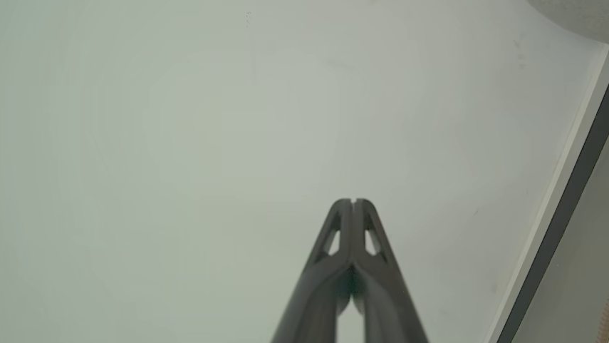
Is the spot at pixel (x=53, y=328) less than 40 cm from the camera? no
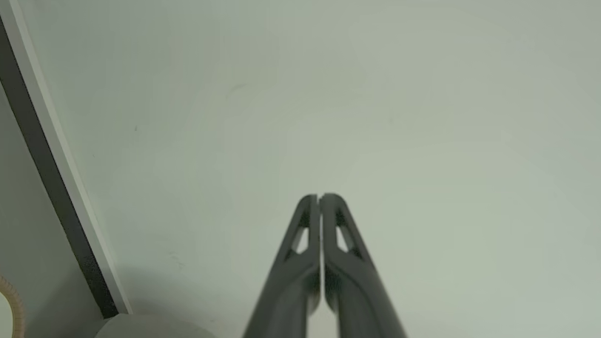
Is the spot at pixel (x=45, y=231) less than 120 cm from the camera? yes
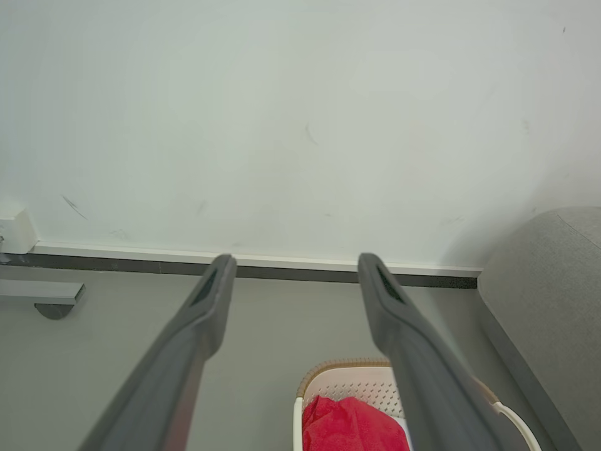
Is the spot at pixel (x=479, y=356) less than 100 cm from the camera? yes
